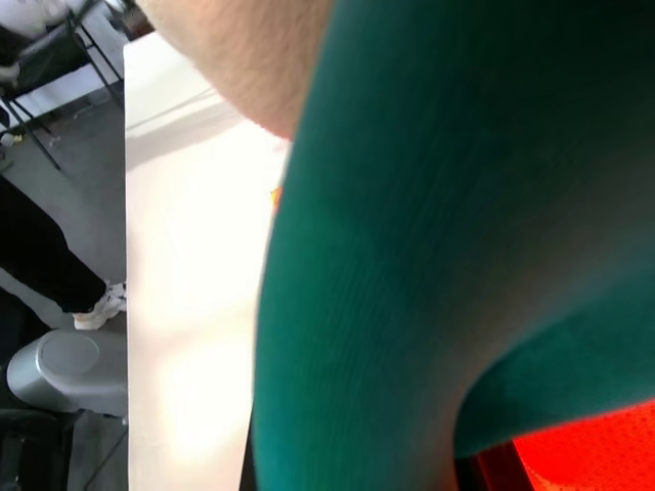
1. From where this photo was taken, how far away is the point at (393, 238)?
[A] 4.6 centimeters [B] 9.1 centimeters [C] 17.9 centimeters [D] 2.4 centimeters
[A]
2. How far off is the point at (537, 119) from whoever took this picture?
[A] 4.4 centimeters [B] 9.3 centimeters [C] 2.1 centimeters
[A]
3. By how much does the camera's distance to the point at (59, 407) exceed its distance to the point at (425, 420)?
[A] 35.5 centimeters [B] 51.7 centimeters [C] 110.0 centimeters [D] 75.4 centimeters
[A]
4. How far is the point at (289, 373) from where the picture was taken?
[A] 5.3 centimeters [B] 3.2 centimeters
[A]
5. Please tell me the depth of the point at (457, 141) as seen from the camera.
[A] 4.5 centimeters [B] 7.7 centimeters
[A]
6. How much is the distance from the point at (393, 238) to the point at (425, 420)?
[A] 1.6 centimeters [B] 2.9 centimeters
[B]
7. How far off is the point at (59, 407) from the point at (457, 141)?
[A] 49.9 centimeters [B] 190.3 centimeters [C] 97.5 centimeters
[A]
